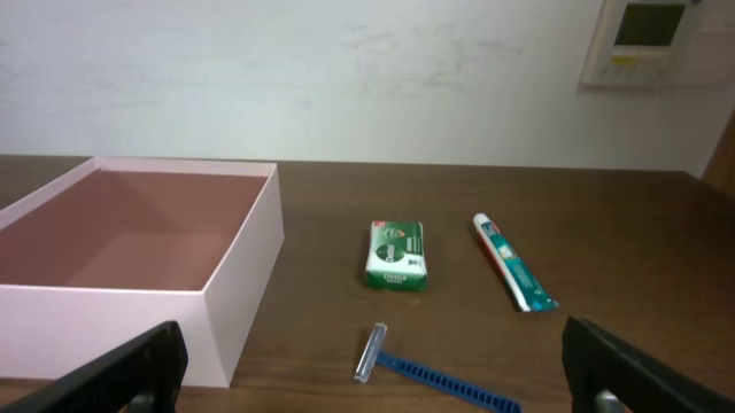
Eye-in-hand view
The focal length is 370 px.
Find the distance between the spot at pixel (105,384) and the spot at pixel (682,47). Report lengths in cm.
71.9 centimeters

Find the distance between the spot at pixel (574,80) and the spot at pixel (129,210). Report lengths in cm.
62.8 centimeters

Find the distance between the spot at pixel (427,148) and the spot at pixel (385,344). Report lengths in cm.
38.9 centimeters

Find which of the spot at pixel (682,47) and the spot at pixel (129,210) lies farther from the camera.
the spot at pixel (682,47)

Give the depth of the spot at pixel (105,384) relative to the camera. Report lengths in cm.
6.7 centimeters

